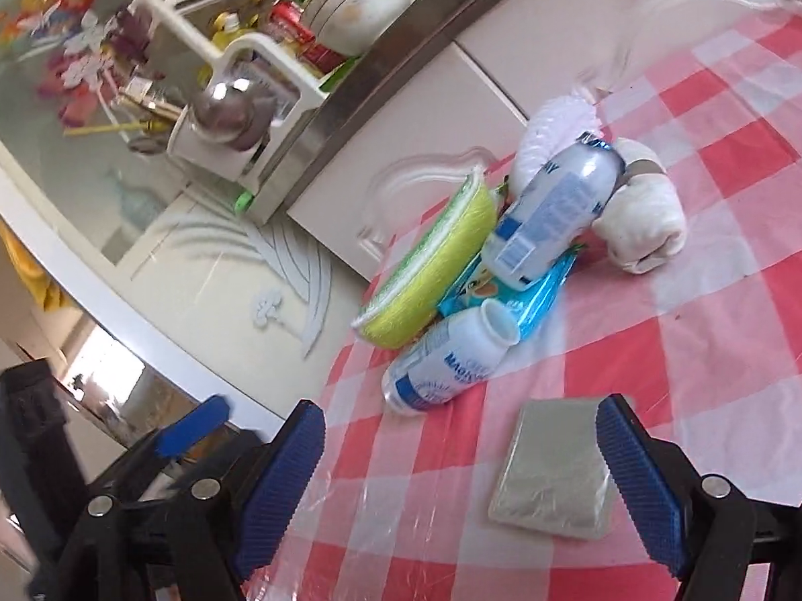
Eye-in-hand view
[request] Express, in the camera's frame, the shift needed to bring the blue wrapper @ [474, 284] to the location of the plastic bottle @ [463, 348]: left/right, up/down, forward/back. Answer in cm.
[reply] Left by 0.8 cm, down by 3.6 cm and back by 6.3 cm.
[request] From this view, does the plastic bottle appear narrower than 9.2 cm? Yes or no?
[reply] Yes.
